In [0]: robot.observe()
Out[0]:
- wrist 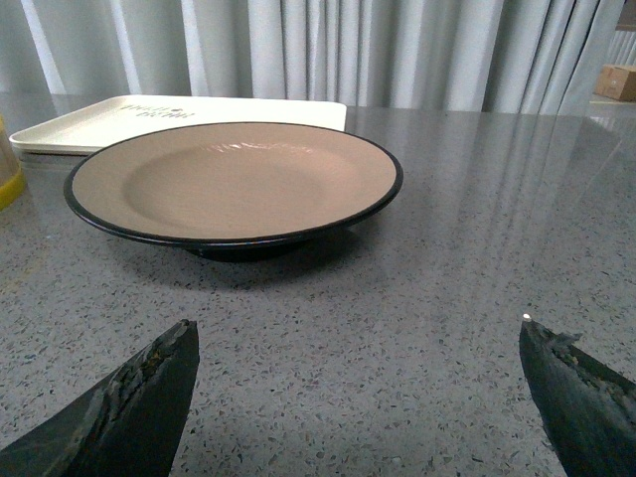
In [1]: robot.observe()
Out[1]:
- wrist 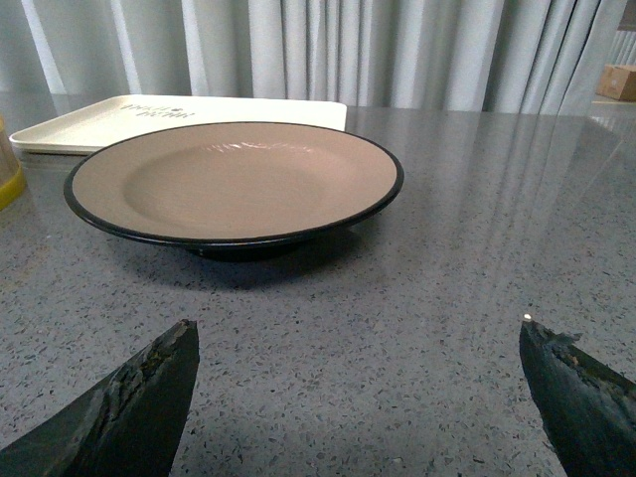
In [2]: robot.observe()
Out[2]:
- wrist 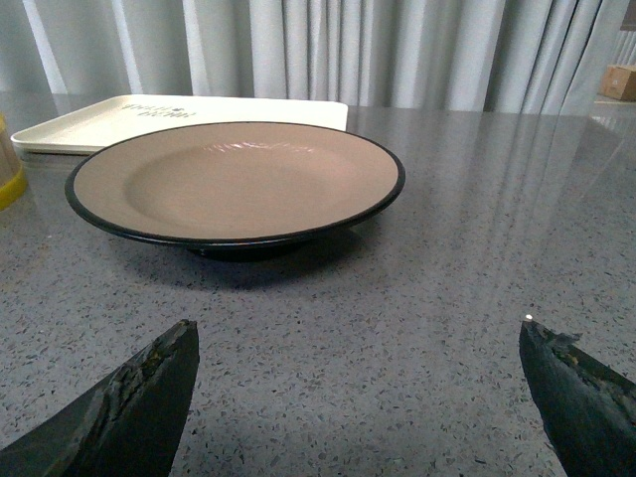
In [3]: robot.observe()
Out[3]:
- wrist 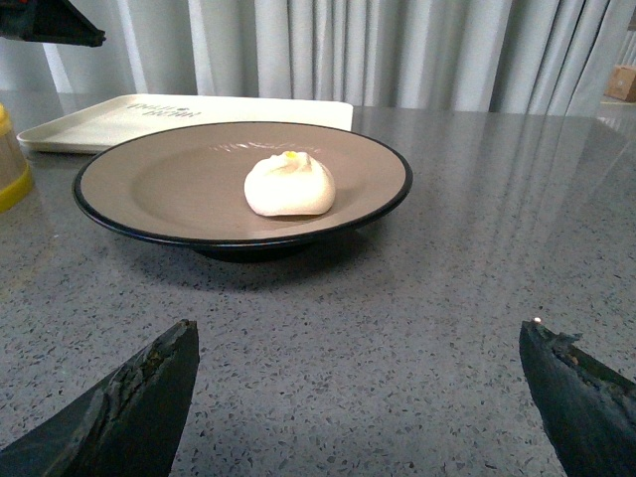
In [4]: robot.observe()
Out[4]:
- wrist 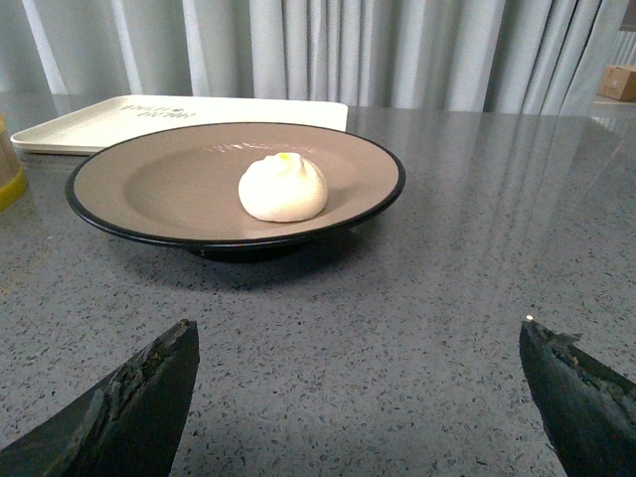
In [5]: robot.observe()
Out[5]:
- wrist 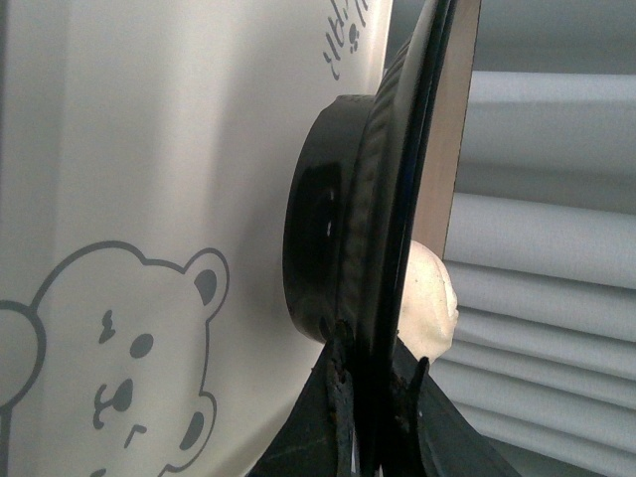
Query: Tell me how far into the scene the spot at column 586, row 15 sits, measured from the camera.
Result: around 317 mm
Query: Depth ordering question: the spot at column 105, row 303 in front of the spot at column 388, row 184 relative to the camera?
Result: no
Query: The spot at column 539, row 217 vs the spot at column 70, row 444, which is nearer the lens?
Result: the spot at column 70, row 444
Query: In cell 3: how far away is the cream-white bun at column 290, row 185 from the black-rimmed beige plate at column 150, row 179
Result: around 116 mm
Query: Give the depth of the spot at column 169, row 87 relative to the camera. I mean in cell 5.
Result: around 137 mm
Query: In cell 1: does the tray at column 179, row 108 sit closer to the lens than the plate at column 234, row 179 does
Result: no
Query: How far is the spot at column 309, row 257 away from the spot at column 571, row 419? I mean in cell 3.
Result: around 197 mm
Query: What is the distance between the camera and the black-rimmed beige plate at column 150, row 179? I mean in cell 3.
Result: around 290 mm
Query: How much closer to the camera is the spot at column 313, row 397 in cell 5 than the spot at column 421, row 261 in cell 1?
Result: 197 mm
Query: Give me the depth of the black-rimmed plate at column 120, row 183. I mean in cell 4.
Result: around 265 mm
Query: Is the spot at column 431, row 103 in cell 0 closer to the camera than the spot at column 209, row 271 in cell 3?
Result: no
